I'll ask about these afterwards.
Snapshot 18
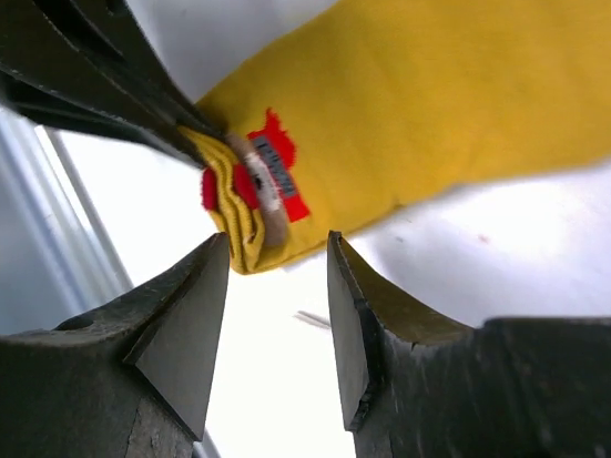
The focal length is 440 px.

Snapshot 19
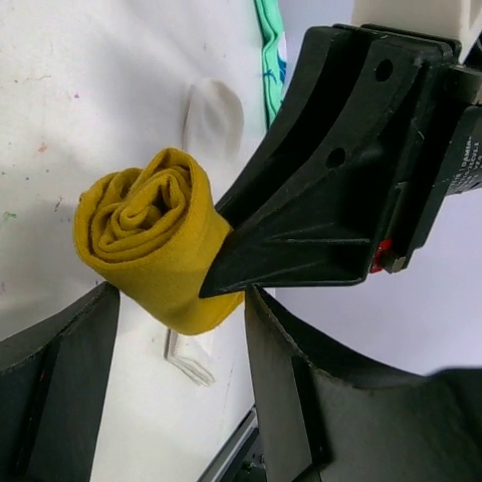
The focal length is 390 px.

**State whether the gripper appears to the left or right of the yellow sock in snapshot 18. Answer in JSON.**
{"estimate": "left"}

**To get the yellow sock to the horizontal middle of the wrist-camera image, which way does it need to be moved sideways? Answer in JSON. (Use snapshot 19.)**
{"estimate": "right"}

